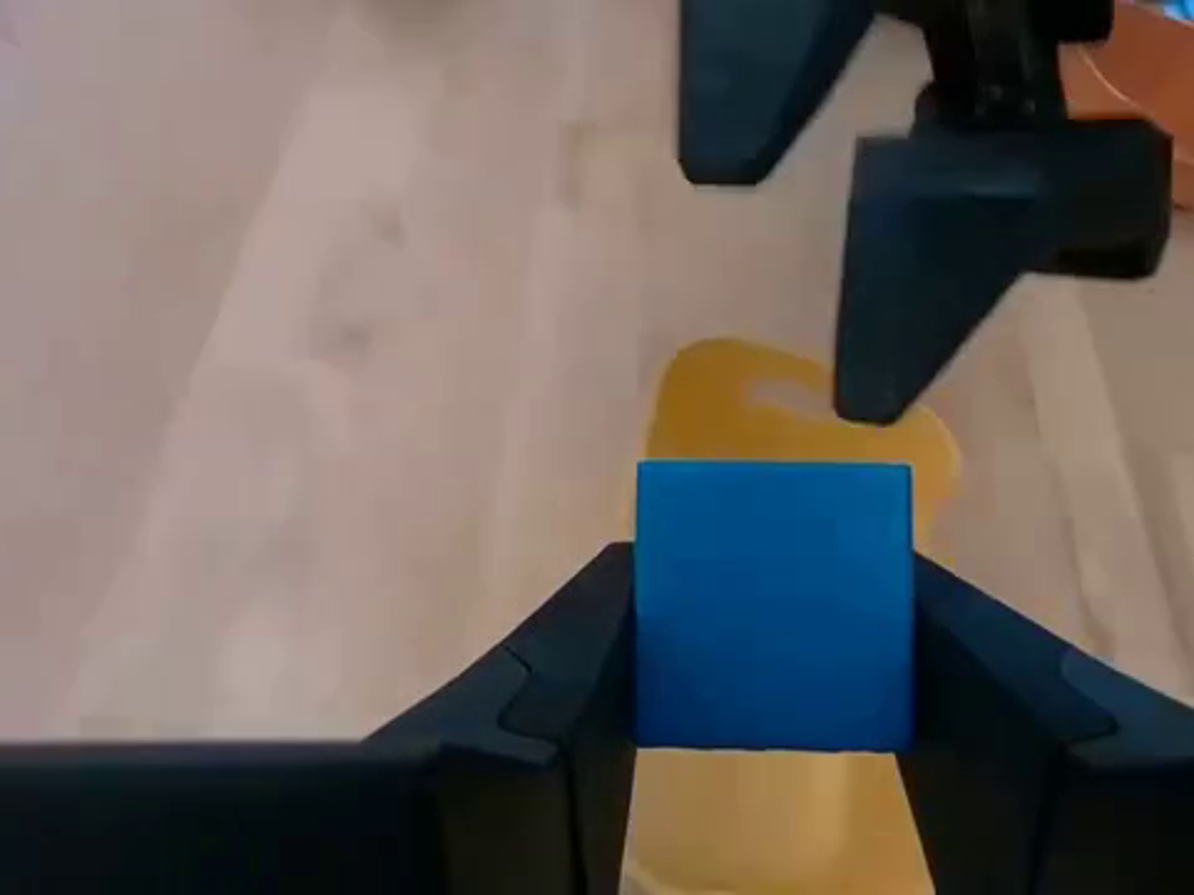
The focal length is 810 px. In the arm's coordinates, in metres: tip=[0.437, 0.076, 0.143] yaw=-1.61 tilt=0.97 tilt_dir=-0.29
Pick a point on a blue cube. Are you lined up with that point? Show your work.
Blue cube: pixel (772, 605)
Going straight down, the gripper lands at: (757, 596)
Error right in the image ≈ -0.010 m
Error up in the image ≈ -0.011 m
Image right, in the arm's axes = (cos(yaw), sin(yaw)) = (cos(-1.61), sin(-1.61)) = (-0.039, -0.999)
Image up, in the arm's axes = (-sin(yaw), cos(yaw)) = (0.999, -0.039)
Move = error right · image right + error up · image up = -0.010 · (-0.039, -0.999) + (-0.011) · (0.999, -0.039) = (-0.011, 0.010) m
New position = tip + move = (0.437, 0.076) + (-0.011, 0.010) = (0.426, 0.086) m
Length of the move = √((-0.011)² + 0.010²) = 0.015 m
Lined up (within 0.02 m)? 0.015 < 0.02, so yes
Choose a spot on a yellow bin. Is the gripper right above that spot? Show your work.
Yellow bin: pixel (797, 418)
Going straight down, the gripper lands at: (757, 596)
Error right in the image ≈ 0.065 m
Error up in the image ≈ 0.115 m
Image right, in the arm's axes = (cos(yaw), sin(yaw)) = (cos(-1.61), sin(-1.61)) = (-0.039, -0.999)
Image up, in the arm's axes = (-sin(yaw), cos(yaw)) = (0.999, -0.039)
Move = error right · image right + error up · image up = 0.065 · (-0.039, -0.999) + 0.115 · (0.999, -0.039) = (0.112, -0.069) m
New position = tip + move = (0.437, 0.076) + (0.112, -0.069) = (0.549, 0.007) m
Length of the move = √(0.112² + (-0.069)²) = 0.132 m
Lined up (within 0.02 m)? 0.132 ≥ 0.02, so no
